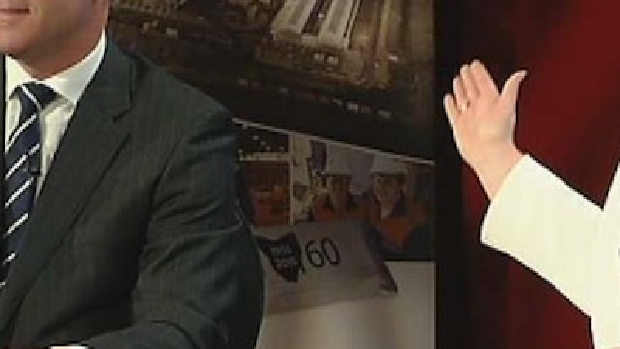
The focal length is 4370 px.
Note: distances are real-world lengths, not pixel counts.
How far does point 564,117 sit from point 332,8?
1.78 ft

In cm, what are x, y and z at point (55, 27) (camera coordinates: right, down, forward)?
(-38, -22, 654)

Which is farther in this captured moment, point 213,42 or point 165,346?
point 213,42

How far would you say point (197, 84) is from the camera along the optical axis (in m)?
9.39

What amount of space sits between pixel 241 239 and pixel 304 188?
2836mm

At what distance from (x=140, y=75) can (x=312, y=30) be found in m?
2.62

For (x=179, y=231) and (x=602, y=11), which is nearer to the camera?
(x=179, y=231)

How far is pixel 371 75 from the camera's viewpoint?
9232 mm

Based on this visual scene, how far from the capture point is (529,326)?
30.7 feet

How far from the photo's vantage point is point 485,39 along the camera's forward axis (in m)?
9.40

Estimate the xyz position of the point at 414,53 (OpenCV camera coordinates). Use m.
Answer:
(0.22, -0.25, 9.17)

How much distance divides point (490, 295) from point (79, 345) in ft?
11.1

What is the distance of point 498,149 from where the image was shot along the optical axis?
639 centimetres

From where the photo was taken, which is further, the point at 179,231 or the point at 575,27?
the point at 575,27

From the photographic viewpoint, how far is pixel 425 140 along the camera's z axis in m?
9.22

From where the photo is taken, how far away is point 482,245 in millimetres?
9435

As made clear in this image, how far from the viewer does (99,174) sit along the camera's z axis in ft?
21.1

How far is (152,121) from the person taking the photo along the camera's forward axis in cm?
651

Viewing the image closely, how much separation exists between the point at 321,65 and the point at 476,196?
1.45 ft

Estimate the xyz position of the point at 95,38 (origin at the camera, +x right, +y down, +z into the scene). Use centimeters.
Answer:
(-33, -21, 667)

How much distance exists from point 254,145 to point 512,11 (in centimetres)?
62
